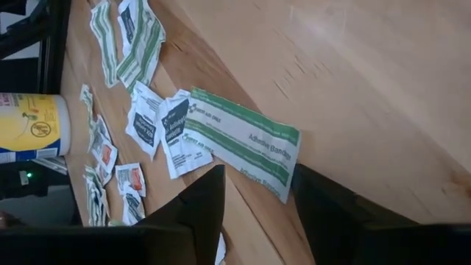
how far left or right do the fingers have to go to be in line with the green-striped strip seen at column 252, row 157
left: 0.003m

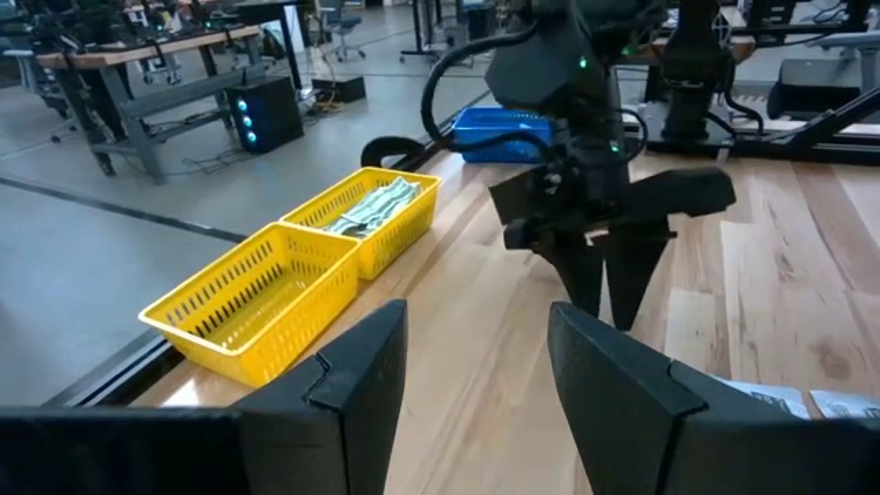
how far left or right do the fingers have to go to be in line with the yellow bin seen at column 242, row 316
left: 0.198m

